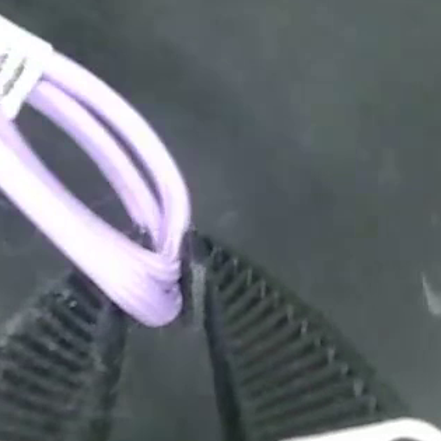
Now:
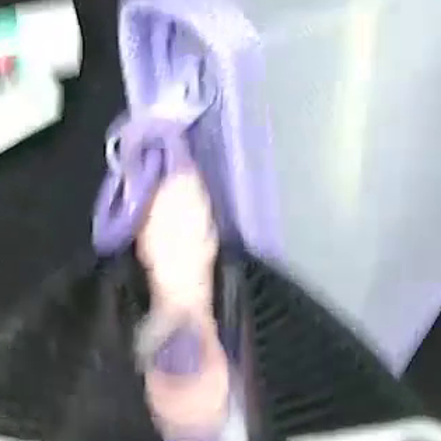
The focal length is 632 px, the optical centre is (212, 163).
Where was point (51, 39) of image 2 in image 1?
out of view
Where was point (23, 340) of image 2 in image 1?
on the gripper
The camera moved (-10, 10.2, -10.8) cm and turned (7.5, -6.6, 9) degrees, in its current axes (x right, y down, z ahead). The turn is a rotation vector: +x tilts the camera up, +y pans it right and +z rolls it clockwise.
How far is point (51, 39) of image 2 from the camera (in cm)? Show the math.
In image 1: out of view, so can't triangulate
Depth by eye ~ 24.0 cm
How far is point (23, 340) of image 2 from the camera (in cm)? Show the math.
In image 1: it moves with the camera, so can't triangulate
Depth by eye ~ 9.2 cm
